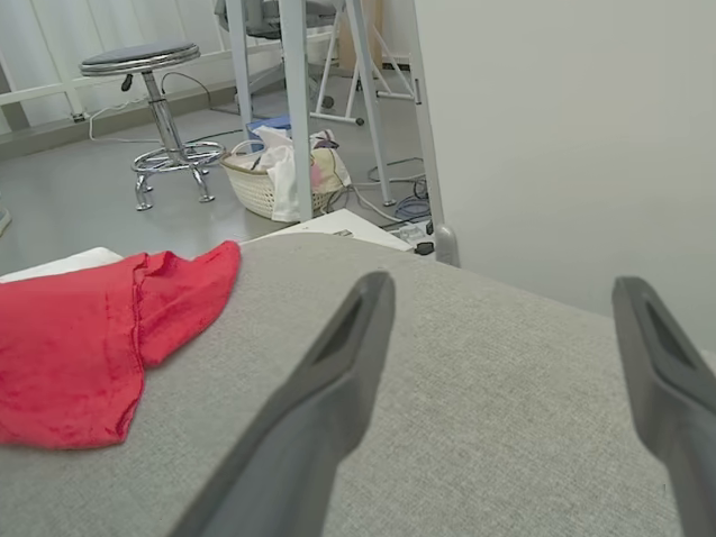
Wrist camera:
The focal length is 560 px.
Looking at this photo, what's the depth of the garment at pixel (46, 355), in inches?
15.9 in

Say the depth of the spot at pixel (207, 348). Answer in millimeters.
417 mm

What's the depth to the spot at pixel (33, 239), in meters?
1.792 m

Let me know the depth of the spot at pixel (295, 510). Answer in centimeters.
7.2 cm

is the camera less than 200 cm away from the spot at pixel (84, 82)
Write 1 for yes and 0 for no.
0

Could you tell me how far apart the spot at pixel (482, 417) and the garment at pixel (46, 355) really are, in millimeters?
286 mm

